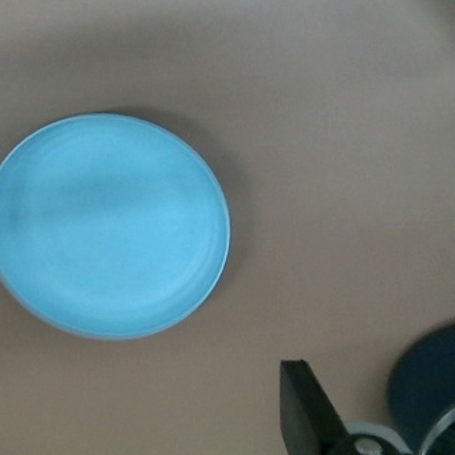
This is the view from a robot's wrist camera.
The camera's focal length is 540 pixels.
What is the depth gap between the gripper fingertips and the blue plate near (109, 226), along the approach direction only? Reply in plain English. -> Depth-wise, along the approach, the blue plate lies in front of the fingers by 28.8 centimetres.
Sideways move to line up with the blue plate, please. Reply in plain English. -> The side-to-side move that centers the gripper on the blue plate is 2.9 centimetres left.
